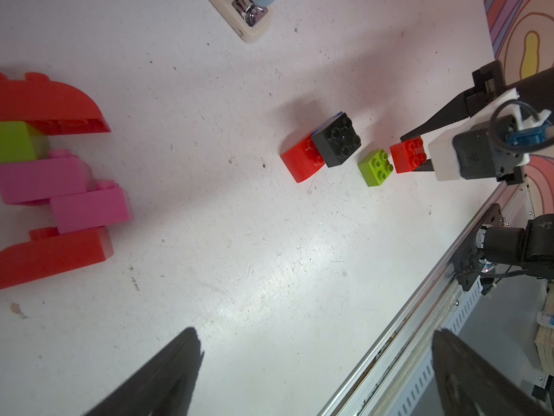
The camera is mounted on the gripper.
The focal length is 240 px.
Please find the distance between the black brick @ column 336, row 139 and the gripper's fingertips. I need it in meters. 0.153 m
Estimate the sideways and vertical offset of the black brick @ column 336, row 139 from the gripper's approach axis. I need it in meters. 0.020 m to the right, 0.045 m up
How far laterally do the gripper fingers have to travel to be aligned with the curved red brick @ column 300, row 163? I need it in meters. 0.012 m to the left
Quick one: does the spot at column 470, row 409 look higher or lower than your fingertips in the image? lower
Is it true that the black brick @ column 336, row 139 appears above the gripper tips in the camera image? yes
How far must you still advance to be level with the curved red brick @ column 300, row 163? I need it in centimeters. 16.0 cm
